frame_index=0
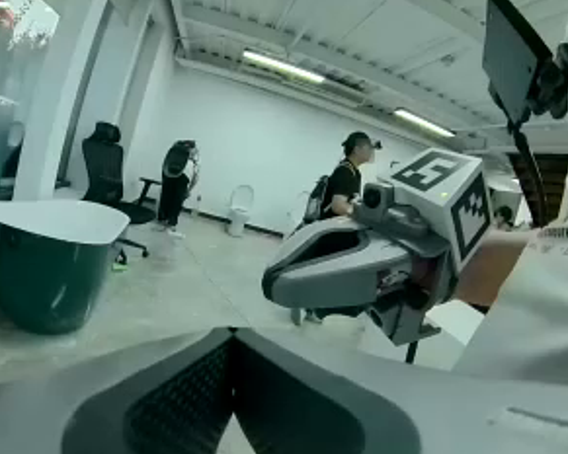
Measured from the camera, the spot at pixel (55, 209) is 1.5 m away.
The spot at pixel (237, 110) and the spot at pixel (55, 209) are 3.8 m apart.
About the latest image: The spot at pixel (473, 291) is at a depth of 0.3 m.
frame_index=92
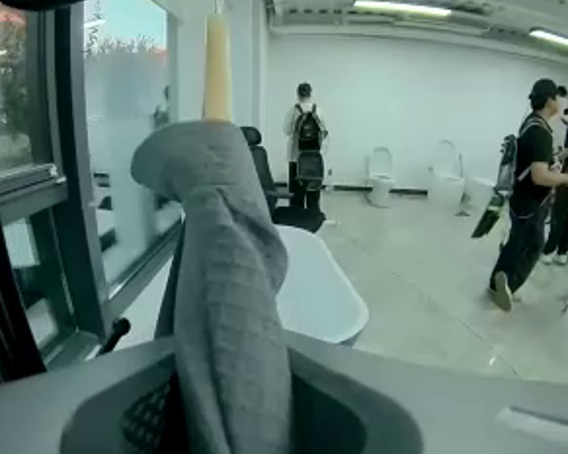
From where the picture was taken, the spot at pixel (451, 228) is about 3.6 m away.
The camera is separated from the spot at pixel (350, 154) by 4.6 m.
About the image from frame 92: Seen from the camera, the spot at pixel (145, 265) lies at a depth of 1.4 m.
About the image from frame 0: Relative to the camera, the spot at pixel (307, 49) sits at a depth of 3.4 m.
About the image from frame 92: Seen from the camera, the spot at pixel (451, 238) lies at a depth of 3.3 m.
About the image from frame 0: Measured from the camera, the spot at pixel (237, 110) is 4.7 m away.
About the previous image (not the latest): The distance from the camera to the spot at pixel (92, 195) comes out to 2.2 m.
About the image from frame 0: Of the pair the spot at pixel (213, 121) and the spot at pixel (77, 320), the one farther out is the spot at pixel (213, 121).
